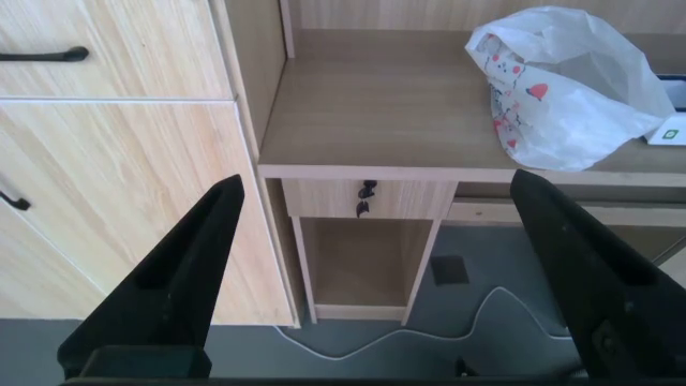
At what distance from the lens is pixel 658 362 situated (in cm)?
6.7

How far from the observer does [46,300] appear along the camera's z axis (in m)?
0.857

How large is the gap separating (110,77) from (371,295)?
76.7 cm

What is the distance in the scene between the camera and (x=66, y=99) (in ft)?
1.432

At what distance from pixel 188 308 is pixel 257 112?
458 mm

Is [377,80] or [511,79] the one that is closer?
[511,79]

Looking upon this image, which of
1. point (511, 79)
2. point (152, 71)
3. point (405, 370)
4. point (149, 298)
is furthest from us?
point (405, 370)

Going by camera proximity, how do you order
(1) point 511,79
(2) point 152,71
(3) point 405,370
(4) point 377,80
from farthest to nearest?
(3) point 405,370
(4) point 377,80
(1) point 511,79
(2) point 152,71

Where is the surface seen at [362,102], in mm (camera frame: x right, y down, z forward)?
(37, -171, 614)

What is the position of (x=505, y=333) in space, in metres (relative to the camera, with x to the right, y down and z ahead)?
(0.464, 0.378, 0.998)

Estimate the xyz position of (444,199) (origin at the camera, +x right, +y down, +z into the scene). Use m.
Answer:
(0.171, -0.001, 0.587)

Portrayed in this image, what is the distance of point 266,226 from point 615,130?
0.536 meters

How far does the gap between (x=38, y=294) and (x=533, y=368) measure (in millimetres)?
1257

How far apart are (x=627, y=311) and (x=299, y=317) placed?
0.927 meters

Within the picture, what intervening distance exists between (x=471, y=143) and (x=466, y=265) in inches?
26.39

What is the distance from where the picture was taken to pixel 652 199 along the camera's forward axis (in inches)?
24.14

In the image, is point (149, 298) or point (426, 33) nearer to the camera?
point (149, 298)

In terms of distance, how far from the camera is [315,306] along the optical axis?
0.944m

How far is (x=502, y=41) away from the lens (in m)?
0.621

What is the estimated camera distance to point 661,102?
1.532 ft

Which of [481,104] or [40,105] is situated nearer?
[40,105]

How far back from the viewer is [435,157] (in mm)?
531

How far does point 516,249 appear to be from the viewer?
3.786 feet
